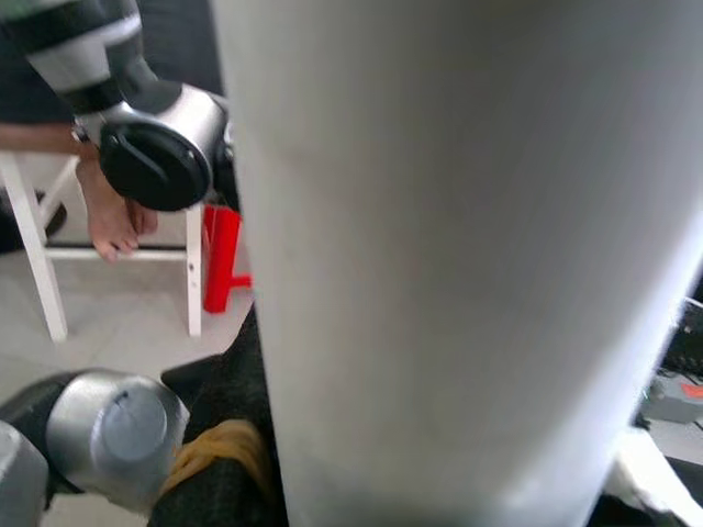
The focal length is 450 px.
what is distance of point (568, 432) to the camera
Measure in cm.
approx. 6 centimetres
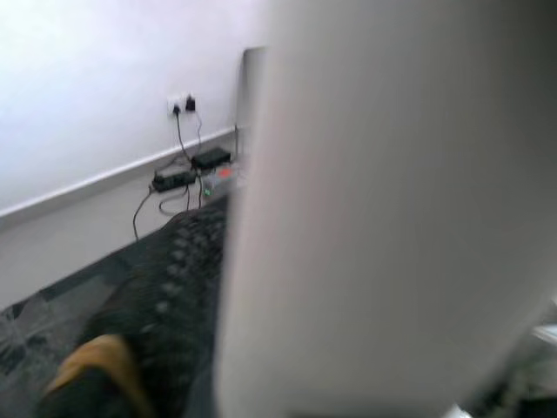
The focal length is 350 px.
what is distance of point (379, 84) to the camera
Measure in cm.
approx. 5 centimetres
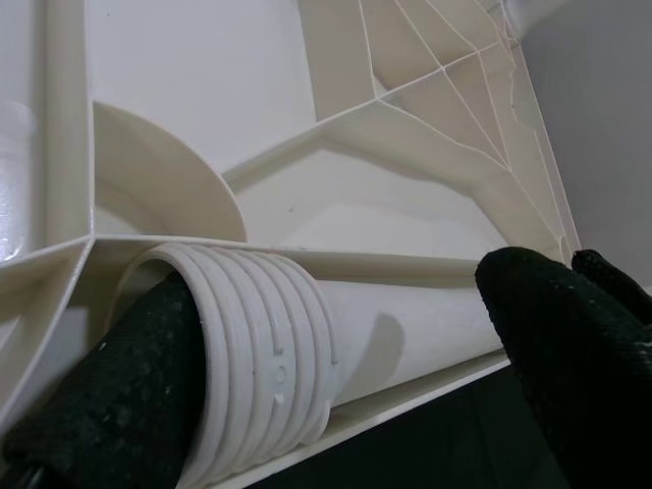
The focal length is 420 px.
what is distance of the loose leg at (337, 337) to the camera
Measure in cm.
approx. 9 centimetres
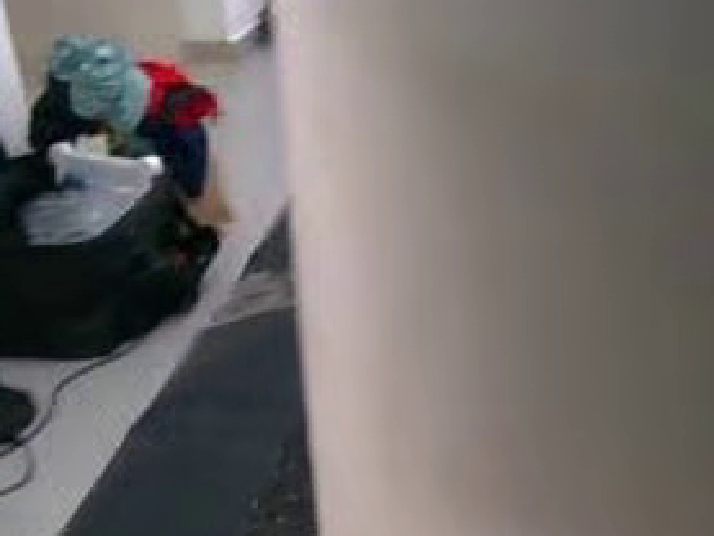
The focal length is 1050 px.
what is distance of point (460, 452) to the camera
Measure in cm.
approx. 6 centimetres
